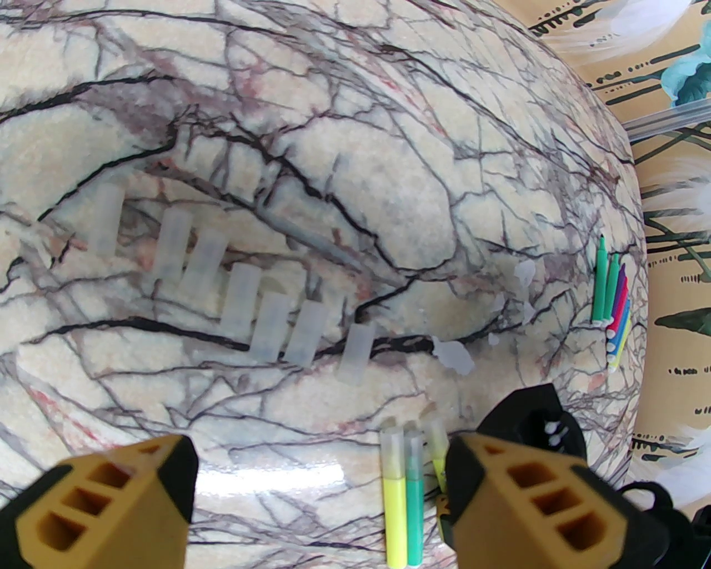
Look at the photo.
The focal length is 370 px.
- Would telling the robot to swing its gripper leftward in the camera frame send it away from it or toward it, with respect to the translucent whitish plastic cap at pixel (437, 441)?
- Away from it.
- If grasping right here misses the translucent whitish plastic cap at pixel (437, 441), was the gripper too far to the left or right in the camera view?
- Left.
